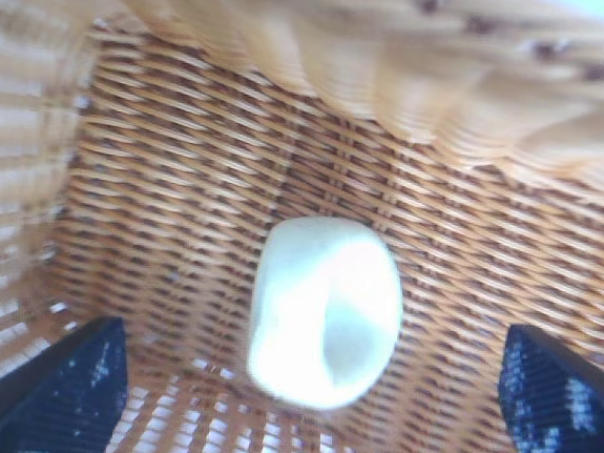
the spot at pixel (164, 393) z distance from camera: 21cm
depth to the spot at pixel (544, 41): 10cm
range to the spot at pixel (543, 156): 16cm
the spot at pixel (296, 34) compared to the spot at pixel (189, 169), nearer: The spot at pixel (296, 34)
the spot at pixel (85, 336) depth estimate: 11cm
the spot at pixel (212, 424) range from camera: 21cm
